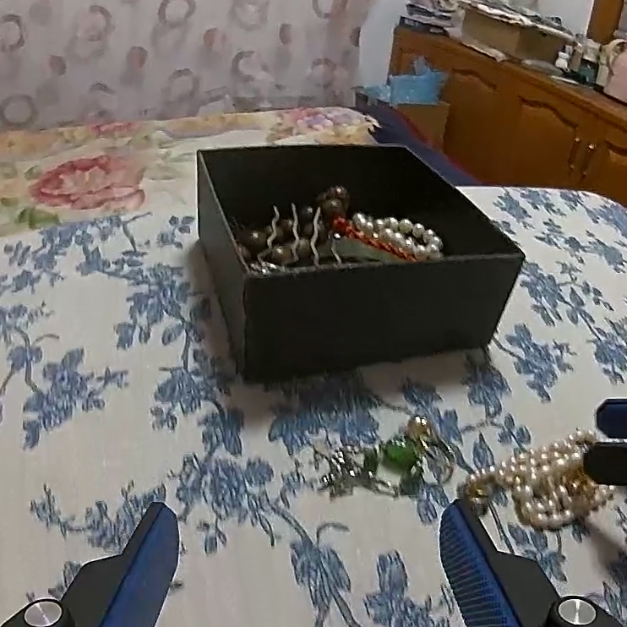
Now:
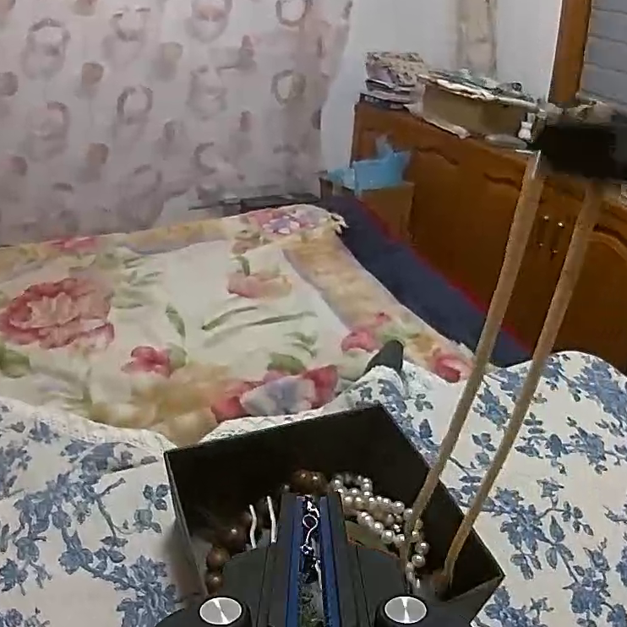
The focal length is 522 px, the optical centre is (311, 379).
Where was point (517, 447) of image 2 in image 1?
[536, 236]
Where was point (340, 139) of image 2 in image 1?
[378, 60]
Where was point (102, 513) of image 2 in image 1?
[126, 234]
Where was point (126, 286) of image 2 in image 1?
[160, 163]
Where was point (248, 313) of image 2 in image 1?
hidden
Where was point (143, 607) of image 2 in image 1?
[153, 298]
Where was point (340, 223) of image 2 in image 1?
[373, 124]
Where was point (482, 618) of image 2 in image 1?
[502, 340]
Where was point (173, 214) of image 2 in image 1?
[209, 112]
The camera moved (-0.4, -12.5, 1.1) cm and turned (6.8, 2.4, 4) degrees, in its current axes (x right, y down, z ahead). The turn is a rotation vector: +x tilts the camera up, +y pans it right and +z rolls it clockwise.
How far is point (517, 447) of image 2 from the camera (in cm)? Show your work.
In image 1: (536, 236)
Lens distortion: too large to triangulate
Depth by eye ≈ 36.2 cm
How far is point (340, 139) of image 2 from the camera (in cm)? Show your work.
In image 1: (378, 60)
Lens distortion: too large to triangulate
Depth by eye ≈ 215.0 cm
